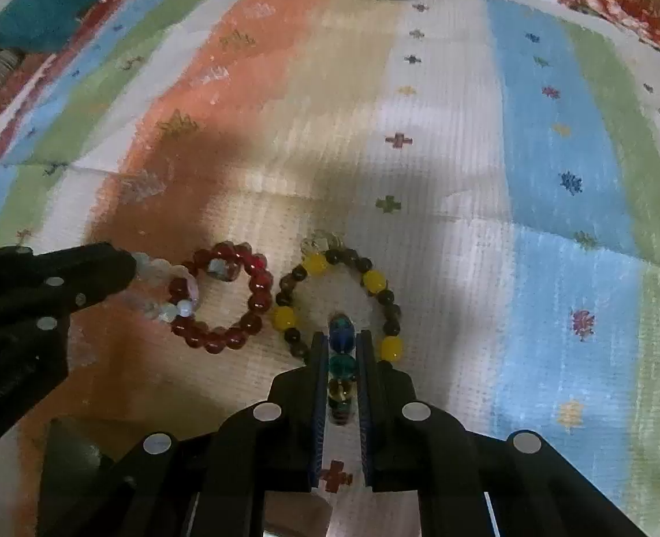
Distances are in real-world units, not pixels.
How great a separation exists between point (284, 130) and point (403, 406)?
23.4 cm

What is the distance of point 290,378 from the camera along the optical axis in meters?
0.099

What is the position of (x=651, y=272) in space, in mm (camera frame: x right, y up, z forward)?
(247, -5, 191)

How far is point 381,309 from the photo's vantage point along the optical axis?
0.204m

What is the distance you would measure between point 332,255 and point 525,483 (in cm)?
17.5

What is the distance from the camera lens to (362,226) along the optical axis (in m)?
0.224

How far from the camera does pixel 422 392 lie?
0.182 meters

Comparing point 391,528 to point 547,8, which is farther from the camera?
point 547,8

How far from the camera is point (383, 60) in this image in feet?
0.945

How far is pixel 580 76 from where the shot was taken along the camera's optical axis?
0.279 metres

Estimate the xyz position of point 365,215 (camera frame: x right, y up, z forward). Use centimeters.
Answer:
(2.3, 3.4, 22.6)

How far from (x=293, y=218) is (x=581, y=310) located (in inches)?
7.92

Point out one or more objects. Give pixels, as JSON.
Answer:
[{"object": "multicoloured bead bracelet", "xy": [341, 365]}, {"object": "pale bracelet", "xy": [164, 307]}]

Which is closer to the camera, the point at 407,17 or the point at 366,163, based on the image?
the point at 366,163

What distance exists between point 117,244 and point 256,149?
128 mm

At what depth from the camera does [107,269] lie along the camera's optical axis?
0.127m

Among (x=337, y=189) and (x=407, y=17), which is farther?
(x=407, y=17)

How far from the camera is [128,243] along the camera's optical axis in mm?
232
